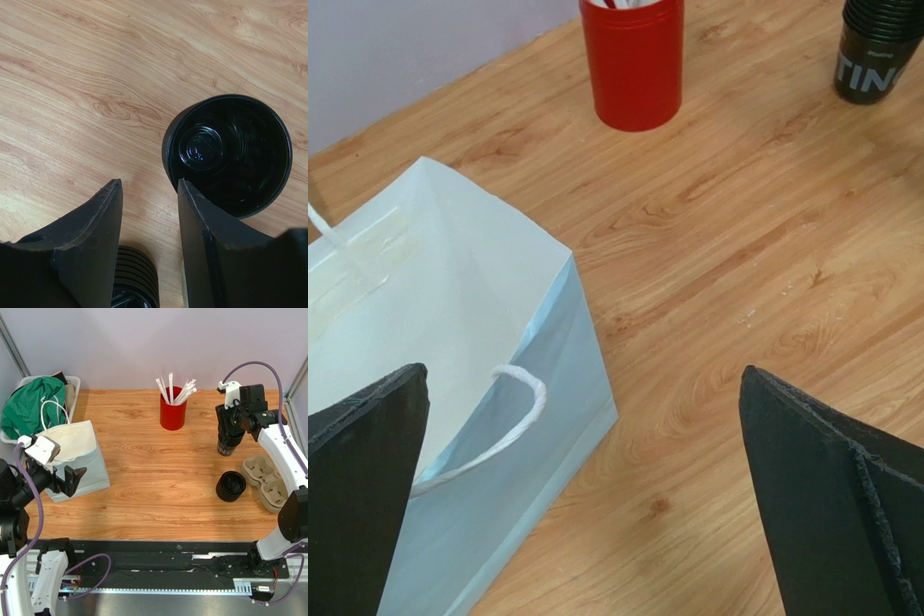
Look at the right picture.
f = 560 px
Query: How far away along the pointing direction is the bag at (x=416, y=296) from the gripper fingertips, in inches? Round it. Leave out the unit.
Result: 6
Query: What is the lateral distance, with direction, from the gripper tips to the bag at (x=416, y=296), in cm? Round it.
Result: left 11
